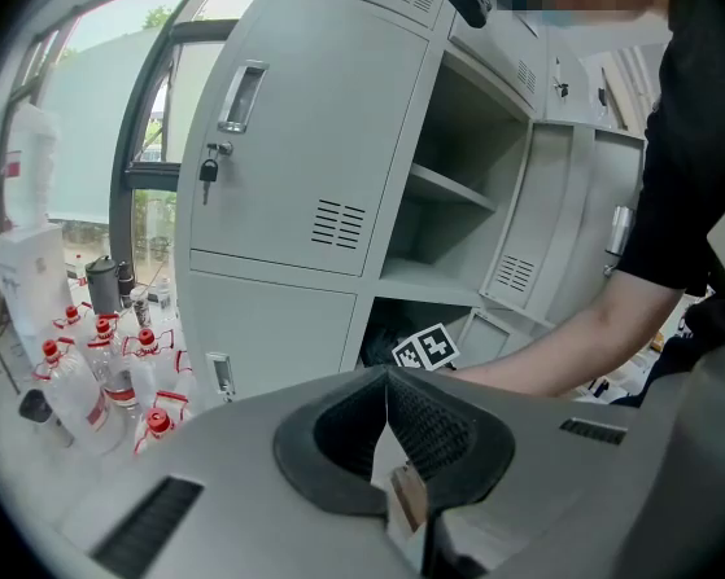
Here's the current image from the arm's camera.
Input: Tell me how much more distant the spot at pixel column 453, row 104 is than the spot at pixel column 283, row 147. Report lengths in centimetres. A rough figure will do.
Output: 11 cm
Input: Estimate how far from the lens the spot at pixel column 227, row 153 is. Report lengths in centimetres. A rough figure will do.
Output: 20 cm
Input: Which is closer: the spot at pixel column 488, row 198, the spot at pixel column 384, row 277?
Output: the spot at pixel column 384, row 277
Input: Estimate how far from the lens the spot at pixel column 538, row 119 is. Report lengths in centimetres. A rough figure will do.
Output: 23 cm
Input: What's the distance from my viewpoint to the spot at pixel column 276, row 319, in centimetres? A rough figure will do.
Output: 31 cm
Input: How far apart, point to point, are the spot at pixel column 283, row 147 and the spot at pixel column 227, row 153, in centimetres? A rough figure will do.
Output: 8 cm
